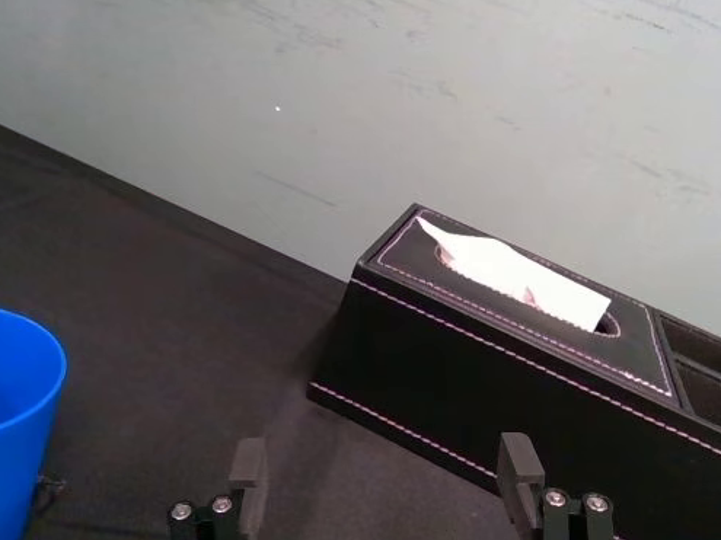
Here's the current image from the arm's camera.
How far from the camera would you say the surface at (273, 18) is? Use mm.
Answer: ~679 mm
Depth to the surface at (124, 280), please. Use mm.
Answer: ~380 mm
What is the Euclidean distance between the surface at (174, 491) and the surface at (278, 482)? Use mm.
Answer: ~51 mm
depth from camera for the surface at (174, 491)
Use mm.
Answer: ~257 mm
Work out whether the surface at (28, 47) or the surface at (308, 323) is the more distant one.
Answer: the surface at (28, 47)
